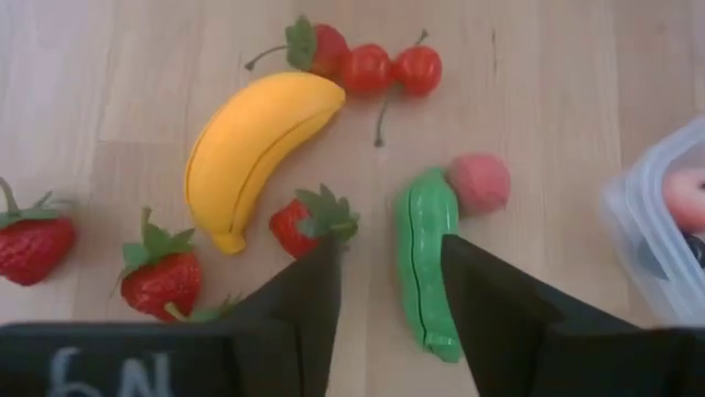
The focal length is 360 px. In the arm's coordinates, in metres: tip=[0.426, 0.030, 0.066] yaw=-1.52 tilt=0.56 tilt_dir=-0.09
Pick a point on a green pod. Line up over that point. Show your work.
Green pod: pixel (424, 265)
Going straight down, the gripper lands at: (358, 262)
Gap right in the image ≈ 0.028 m
Gap up in the image ≈ -0.002 m
Image right, in the arm's axes = (cos(yaw), sin(yaw)) = (cos(-1.52), sin(-1.52)) = (0.051, -0.999)
Image up, in the arm's axes = (-sin(yaw), cos(yaw)) = (0.999, 0.051)
Move = gap right * image right + gap up * image up = 0.028 * (0.051, -0.999) + (-0.002) * (0.999, 0.051) = (-0.001, -0.028) m
New position = tip + move = (0.426, 0.030) + (-0.001, -0.028) = (0.425, 0.002) m
Distance to move = sqrt((-0.001)^2 + (-0.028)^2) = 0.028 m
Lined up to begin with (within 0.02 m)? 0.028 >= 0.02, so no
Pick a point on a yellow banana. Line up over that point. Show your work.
Yellow banana: pixel (259, 149)
Going straight down, the gripper lands at: (358, 262)
Gap right in the image ≈ -0.048 m
Gap up in the image ≈ 0.048 m
Image right, in the arm's axes = (cos(yaw), sin(yaw)) = (cos(-1.52), sin(-1.52)) = (0.051, -0.999)
Image up, in the arm's axes = (-sin(yaw), cos(yaw)) = (0.999, 0.051)
Move = gap right * image right + gap up * image up = -0.048 * (0.051, -0.999) + 0.048 * (0.999, 0.051) = (0.046, 0.050) m
New position = tip + move = (0.426, 0.030) + (0.046, 0.050) = (0.472, 0.080) m
Distance to move = sqrt(0.046^2 + 0.050^2) = 0.068 m
Lined up to begin with (within 0.02 m)? 0.068 >= 0.02, so no
